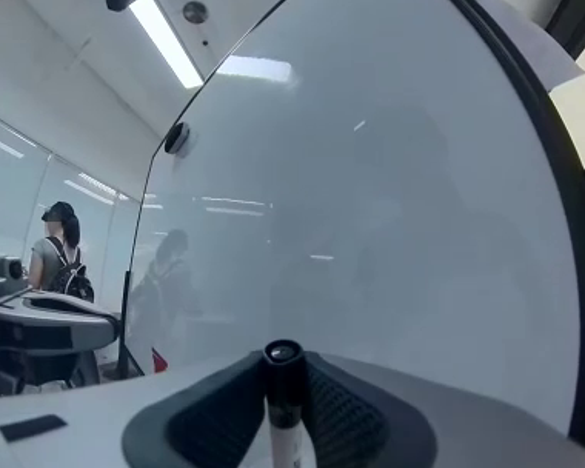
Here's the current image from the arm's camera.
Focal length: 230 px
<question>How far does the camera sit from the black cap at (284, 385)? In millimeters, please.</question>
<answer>97 mm</answer>
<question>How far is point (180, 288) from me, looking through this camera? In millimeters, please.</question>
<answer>427 mm</answer>
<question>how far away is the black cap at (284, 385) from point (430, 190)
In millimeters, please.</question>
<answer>154 mm</answer>
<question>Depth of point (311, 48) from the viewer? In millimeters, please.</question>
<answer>288 mm</answer>
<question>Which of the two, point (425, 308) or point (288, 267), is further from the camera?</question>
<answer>Point (288, 267)</answer>
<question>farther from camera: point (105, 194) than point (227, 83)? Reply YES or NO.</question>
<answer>YES</answer>
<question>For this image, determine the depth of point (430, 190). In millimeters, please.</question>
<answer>151 mm</answer>
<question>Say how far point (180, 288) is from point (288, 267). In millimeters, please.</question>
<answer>301 mm</answer>
